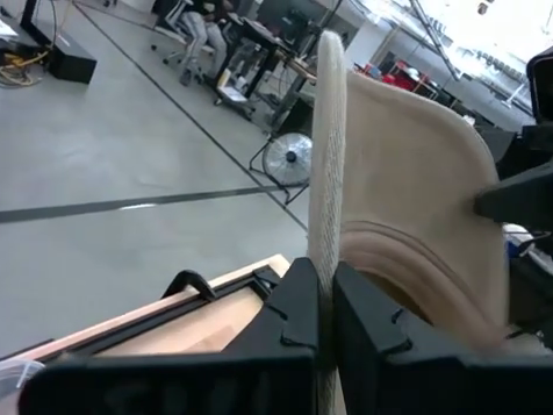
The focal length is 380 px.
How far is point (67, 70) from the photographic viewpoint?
9.645ft

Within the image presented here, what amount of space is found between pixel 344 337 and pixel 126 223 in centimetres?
205.0

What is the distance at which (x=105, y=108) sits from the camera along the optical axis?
2.891m

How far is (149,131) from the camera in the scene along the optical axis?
297.8 centimetres

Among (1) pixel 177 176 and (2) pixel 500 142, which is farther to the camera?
(1) pixel 177 176

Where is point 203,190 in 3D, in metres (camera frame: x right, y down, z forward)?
(-0.513, -0.124, 2.702)

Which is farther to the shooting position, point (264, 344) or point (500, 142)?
point (500, 142)

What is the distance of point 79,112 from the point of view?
2639 mm

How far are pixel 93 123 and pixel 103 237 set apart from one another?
1.169 meters

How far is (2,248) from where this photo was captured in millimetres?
1484

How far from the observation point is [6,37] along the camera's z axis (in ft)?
8.311

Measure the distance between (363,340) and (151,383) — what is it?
4.4 centimetres

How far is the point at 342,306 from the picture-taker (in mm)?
82

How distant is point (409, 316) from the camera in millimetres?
70

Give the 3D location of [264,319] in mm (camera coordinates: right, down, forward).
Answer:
(-2, 21, 69)

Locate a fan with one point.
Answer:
(288, 152)

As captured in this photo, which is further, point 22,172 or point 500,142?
point 22,172

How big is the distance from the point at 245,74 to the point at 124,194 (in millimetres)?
2440
